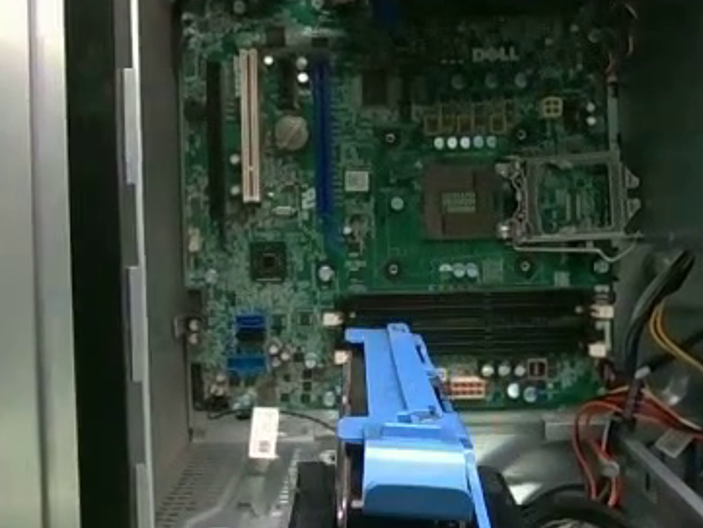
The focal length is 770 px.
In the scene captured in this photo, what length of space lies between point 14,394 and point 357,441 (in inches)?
15.55

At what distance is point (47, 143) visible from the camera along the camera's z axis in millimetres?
460

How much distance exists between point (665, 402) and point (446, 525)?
0.36 metres

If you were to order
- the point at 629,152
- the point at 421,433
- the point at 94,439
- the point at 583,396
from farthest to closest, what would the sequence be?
1. the point at 583,396
2. the point at 629,152
3. the point at 94,439
4. the point at 421,433

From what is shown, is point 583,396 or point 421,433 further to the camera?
point 583,396

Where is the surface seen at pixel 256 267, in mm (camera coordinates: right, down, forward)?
(-54, 2, 443)

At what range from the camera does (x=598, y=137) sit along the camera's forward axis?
0.43m

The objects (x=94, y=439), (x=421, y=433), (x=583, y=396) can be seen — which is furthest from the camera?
(x=583, y=396)

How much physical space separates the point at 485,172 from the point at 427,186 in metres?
0.03

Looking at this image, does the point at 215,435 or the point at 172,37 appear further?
the point at 215,435

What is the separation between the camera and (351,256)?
1.451 feet

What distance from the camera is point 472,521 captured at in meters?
0.13

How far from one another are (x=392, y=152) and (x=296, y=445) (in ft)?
0.58

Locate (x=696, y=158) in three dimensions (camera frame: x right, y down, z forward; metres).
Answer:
(0.151, -0.046, 0.334)

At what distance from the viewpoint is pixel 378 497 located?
12.0 cm

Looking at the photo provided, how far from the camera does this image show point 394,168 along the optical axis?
43.8 cm

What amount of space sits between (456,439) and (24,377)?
0.40m

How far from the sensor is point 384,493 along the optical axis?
0.12 metres

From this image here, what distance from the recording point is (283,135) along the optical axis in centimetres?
43.2

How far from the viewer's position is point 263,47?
433mm

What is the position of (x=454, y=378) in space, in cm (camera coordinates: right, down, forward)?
(5.8, 6.3, 43.6)

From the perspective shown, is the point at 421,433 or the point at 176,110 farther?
the point at 176,110

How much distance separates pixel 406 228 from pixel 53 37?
0.24 meters
